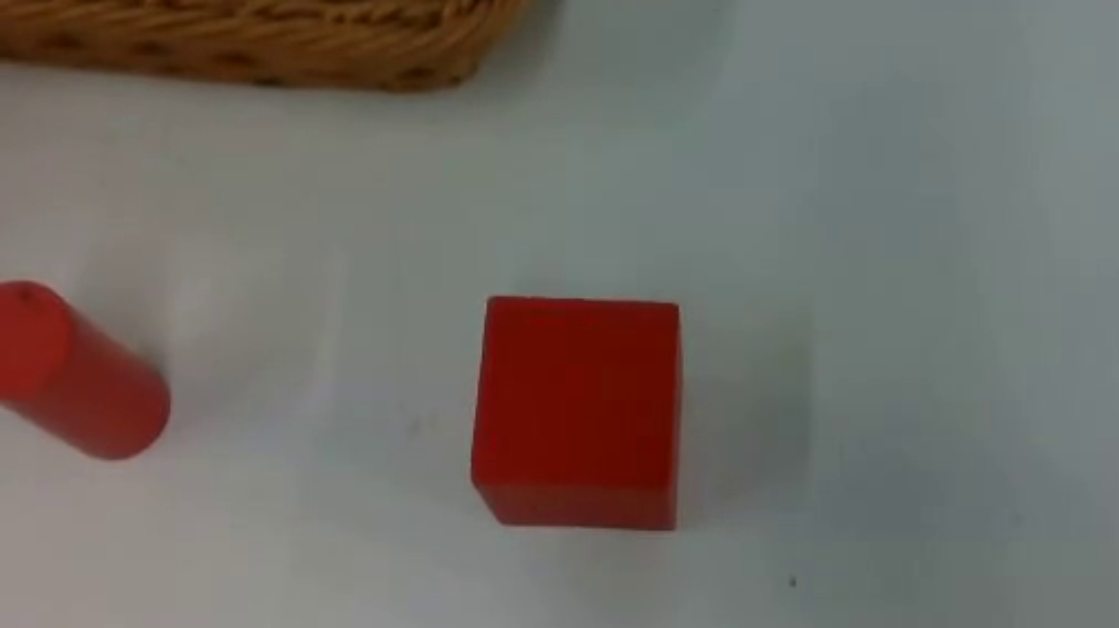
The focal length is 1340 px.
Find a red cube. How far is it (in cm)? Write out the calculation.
Position in the image: (580, 410)
Opposite edges: (475, 409), (681, 416)
Size in the image = sqrt((681 - 475)^2 + (416 - 409)^2) = 206 px
Actual size ≈ 4.9 cm
Distance = focal length * actual size / size in the image = 1340 * 4.9 / 206 = 31.9 cm
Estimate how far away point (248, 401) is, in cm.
37.7
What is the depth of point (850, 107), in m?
0.407
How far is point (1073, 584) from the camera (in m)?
0.361
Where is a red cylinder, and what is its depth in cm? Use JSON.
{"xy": [76, 390], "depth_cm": 32.7}
